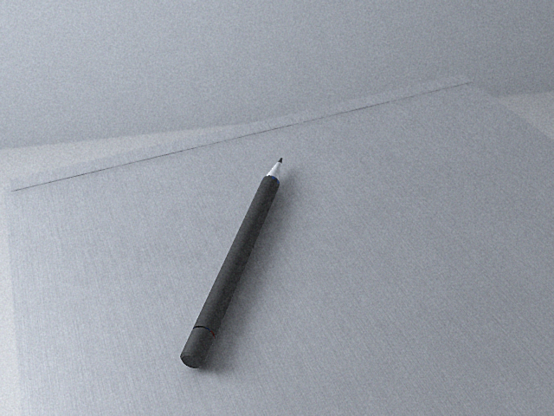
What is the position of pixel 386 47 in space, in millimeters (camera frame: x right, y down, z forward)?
(502, -736, 2730)

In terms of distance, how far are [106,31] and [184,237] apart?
2407 mm

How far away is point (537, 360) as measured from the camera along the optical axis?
0.23 m

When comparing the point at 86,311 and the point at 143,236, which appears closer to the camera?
the point at 86,311

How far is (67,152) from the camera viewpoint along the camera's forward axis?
2.71 meters

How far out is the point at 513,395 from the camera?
8.58 inches

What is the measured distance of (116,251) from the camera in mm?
282

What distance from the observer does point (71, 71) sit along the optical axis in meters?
2.56

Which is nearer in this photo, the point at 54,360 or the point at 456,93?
the point at 54,360

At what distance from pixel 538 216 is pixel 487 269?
0.165 ft

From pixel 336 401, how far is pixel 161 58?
2.53 meters

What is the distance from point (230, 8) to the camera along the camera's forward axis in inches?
98.43

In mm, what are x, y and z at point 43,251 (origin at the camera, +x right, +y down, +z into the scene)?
(-111, 21, 283)

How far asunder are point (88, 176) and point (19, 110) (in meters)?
2.56

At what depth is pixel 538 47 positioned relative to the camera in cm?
286.0

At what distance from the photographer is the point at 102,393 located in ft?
0.73

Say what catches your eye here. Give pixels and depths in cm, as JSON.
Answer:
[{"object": "pen", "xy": [230, 273], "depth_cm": 25.6}]

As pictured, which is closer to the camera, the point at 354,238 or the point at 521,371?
the point at 521,371
